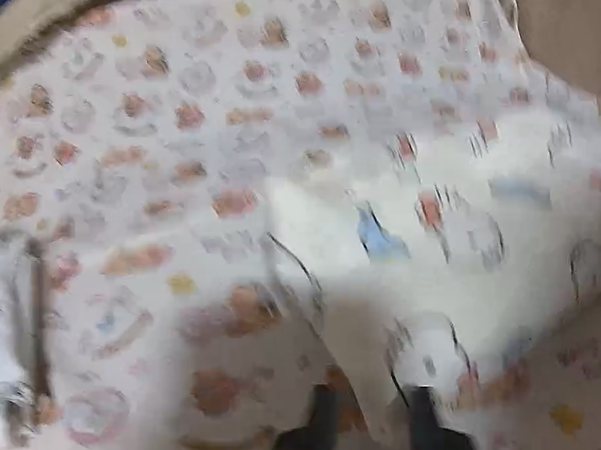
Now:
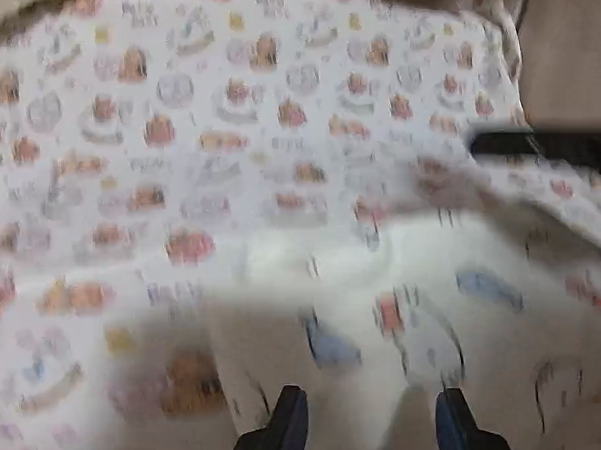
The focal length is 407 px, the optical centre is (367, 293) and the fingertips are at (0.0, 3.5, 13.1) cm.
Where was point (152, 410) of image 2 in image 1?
[218, 334]
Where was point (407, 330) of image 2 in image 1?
[446, 222]
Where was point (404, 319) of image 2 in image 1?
[443, 214]
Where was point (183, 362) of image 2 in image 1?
[242, 293]
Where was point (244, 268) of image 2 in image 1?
[287, 210]
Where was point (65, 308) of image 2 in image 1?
[128, 270]
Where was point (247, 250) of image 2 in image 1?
[288, 197]
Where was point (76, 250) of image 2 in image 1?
[130, 223]
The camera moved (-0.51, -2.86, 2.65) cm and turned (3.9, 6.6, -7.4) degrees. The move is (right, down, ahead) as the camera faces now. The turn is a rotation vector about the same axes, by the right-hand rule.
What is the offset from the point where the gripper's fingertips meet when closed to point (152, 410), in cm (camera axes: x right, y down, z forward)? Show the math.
In image 1: (218, 334)
Lens distortion: too large to triangulate
Estimated depth ≈ 15.2 cm
Right of the camera ≈ -9.2 cm
Down from the camera ≈ 5.0 cm
Offset = (right, down, depth) - fingertips = (-9.2, 5.0, 15.2) - (0.0, 3.5, 13.1) = (-9.2, 1.5, 2.1) cm
If I closed now, would that point be between the fingertips? no
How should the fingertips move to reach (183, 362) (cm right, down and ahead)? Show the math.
In image 1: (242, 293)
Lens distortion: too large to triangulate
Estimated depth ≈ 17.4 cm
Right of the camera ≈ -8.5 cm
Down from the camera ≈ 3.3 cm
Offset = (right, down, depth) - fingertips = (-8.5, 3.3, 17.4) - (0.0, 3.5, 13.1) = (-8.5, -0.2, 4.3) cm
If I closed now, would that point be between the fingertips? no
